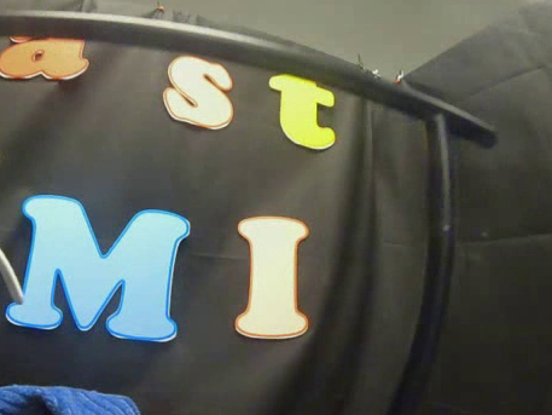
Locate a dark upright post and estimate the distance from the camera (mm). <433, 286>, 758 mm
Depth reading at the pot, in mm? This image doesn't seem to have a pot in it.
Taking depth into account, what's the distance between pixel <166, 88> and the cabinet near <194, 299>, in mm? I don't see the cabinet anywhere in the frame.
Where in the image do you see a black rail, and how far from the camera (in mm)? <185, 36>, 177 mm
